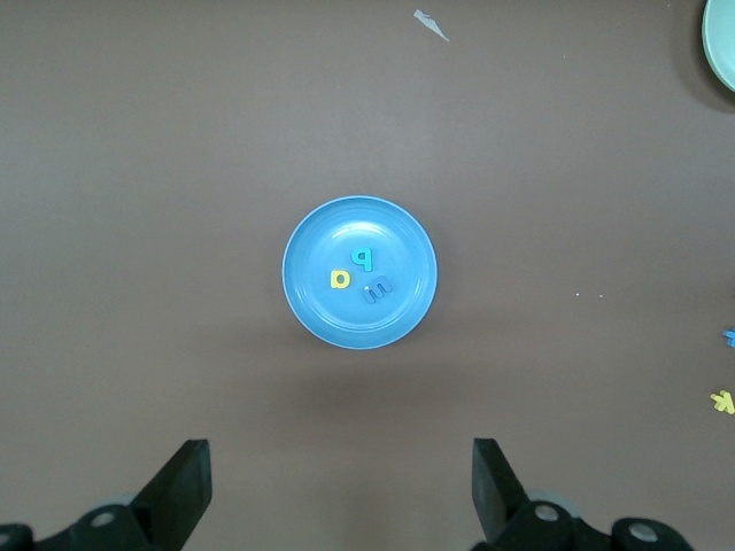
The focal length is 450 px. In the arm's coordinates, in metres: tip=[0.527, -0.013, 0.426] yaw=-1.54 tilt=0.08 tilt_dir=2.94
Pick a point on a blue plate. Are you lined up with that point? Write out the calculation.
Blue plate: pixel (358, 258)
Going straight down, the gripper lands at: (368, 275)
Offset right in the picture ≈ -0.012 m
Offset up in the picture ≈ 0.021 m
Picture right, in the arm's axes = (cos(yaw), sin(yaw)) = (cos(-1.54), sin(-1.54)) = (0.031, -1.000)
Picture up, in the arm's axes = (-sin(yaw), cos(yaw)) = (1.000, 0.031)
Move = offset right × picture right + offset up × picture up = -0.012 × (0.031, -1.000) + 0.021 × (1.000, 0.031) = (0.021, 0.013) m
Target = tip + move = (0.527, -0.013) + (0.021, 0.013) = (0.548, 0.000) m
Length of the move = √(0.021² + 0.013²) = 0.025 m
Lined up (within 0.02 m)? 0.025 ≥ 0.02, so no
